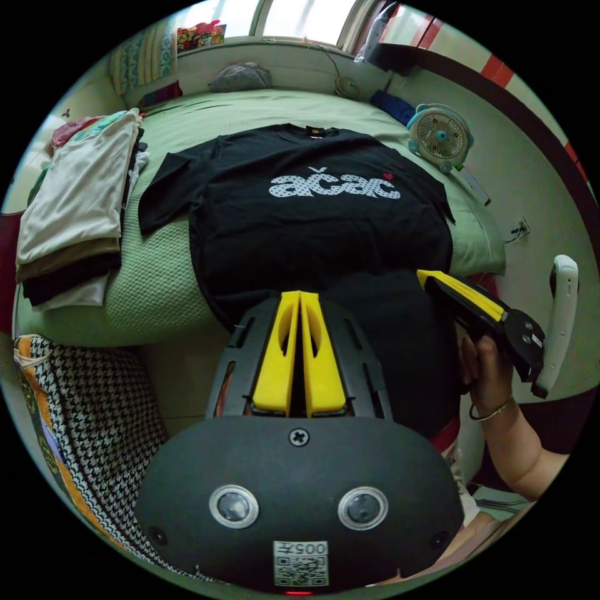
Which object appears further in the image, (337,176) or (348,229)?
(337,176)

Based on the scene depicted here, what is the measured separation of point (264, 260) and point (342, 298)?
4.28 inches

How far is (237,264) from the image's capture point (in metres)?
0.208

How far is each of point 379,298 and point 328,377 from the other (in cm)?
17.0

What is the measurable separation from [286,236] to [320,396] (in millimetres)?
202

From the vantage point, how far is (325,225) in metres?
0.233

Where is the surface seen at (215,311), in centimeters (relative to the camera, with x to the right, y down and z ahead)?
(-10.5, 0.9, 19.4)

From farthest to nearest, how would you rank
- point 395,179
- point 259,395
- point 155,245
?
point 395,179 > point 155,245 > point 259,395

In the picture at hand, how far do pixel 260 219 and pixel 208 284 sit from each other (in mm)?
112

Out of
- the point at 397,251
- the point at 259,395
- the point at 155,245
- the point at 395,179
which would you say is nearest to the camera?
the point at 259,395

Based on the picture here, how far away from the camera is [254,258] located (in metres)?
0.212

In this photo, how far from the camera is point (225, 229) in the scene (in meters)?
0.209

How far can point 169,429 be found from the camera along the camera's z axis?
42.4cm

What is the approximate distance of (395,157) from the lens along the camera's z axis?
0.341 m

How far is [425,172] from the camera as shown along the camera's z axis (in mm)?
360

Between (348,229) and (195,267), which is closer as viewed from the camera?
(195,267)

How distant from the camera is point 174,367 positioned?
49.7cm

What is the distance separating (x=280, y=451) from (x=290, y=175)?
35.1 cm

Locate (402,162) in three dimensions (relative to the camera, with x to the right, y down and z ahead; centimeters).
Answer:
(27.0, -38.8, 34.0)

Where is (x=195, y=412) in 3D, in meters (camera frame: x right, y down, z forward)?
(-0.380, 0.380, 0.473)

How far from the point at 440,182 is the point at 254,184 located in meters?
0.575

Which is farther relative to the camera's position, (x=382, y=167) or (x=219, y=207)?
(x=382, y=167)

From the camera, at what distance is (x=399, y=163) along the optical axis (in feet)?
1.094
